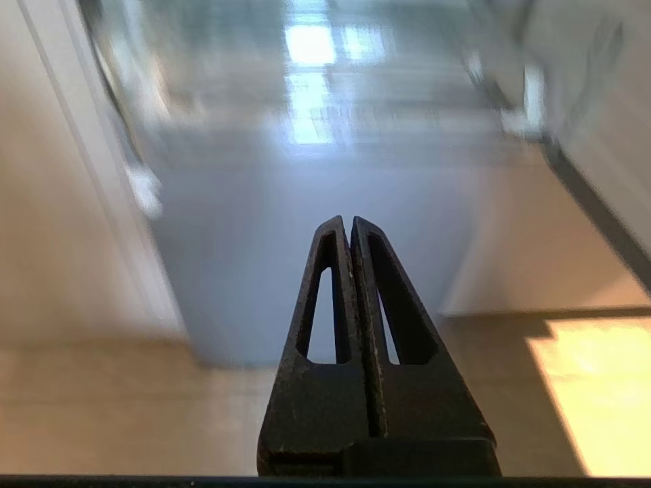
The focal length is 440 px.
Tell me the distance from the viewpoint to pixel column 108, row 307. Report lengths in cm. 106.5 cm
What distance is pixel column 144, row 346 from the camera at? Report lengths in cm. 121.2 cm
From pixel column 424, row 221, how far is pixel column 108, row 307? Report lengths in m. 0.773 m
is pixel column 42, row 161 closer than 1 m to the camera Yes
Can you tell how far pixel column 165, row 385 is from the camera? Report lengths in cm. 114.9 cm
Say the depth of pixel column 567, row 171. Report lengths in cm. 52.0 cm
